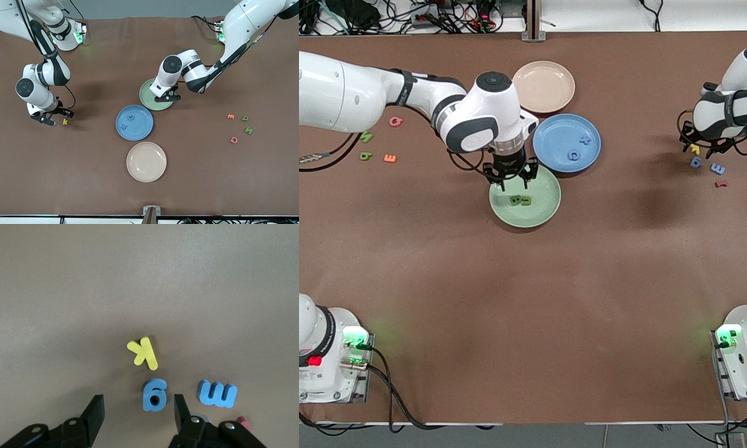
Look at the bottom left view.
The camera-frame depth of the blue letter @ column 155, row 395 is 0.18 meters.
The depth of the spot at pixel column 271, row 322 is 0.18 meters.
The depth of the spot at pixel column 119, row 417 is 0.19 meters.
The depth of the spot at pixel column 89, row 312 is 0.17 meters.
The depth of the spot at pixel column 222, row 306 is 0.17 meters.
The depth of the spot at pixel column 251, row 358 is 0.18 meters.
